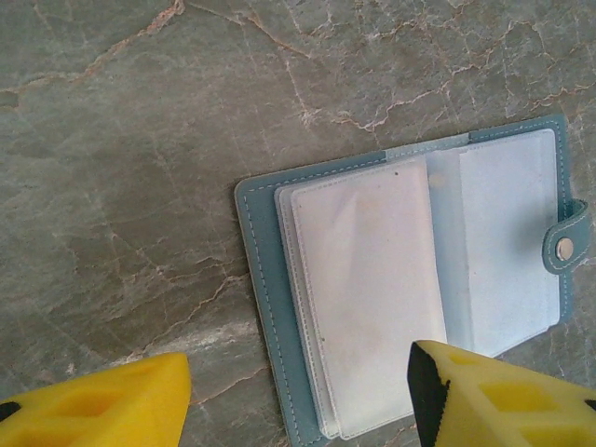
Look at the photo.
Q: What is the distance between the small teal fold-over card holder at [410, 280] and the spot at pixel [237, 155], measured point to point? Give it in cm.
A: approx 7.8 cm
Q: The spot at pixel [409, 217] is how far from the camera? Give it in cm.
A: Close to 13.4 cm.
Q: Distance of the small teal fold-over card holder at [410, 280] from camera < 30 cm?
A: yes
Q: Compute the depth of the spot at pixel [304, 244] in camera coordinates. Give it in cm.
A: 12.7 cm, roughly.
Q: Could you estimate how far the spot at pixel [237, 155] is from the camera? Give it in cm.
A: I'd say 12.0 cm.
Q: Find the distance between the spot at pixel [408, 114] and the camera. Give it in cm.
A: Roughly 14.2 cm from the viewpoint.
